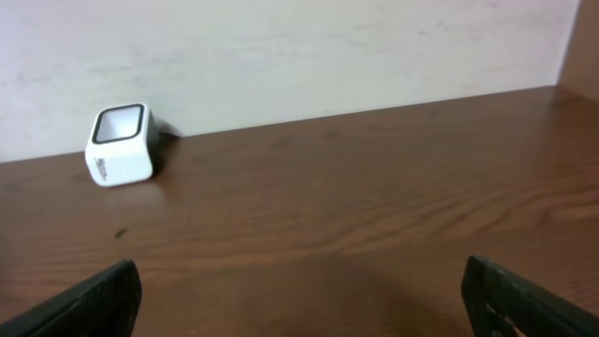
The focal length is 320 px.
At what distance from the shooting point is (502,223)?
330mm

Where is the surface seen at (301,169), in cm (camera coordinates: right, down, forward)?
(0.3, 0.2, 46.2)

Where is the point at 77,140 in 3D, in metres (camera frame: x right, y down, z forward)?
(-0.417, -0.053, 0.593)

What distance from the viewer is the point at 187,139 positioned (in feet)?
1.95

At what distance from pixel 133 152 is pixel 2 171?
315 millimetres

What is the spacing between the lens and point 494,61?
0.59 metres

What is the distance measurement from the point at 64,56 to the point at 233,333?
0.53 metres

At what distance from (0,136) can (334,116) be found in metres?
0.62

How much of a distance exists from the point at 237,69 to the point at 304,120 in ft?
0.50

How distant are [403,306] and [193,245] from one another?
22.2 cm

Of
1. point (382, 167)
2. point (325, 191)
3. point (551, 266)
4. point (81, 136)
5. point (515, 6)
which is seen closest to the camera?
point (551, 266)

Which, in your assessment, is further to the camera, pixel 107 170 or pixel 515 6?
pixel 515 6

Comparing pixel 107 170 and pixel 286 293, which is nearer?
pixel 286 293

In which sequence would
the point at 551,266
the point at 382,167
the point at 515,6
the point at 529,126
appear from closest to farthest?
the point at 551,266 < the point at 382,167 < the point at 529,126 < the point at 515,6

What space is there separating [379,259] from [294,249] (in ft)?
0.28

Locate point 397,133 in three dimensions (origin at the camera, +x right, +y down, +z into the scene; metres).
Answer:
(0.159, -0.057, 0.526)

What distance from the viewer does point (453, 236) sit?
0.32 metres

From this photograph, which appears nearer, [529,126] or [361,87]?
[529,126]

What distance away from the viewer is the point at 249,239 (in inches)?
13.77

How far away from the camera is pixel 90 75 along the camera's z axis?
538 mm

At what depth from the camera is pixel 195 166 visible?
0.51m

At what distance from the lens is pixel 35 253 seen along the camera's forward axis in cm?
36.8

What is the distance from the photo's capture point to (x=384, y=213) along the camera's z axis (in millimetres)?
363
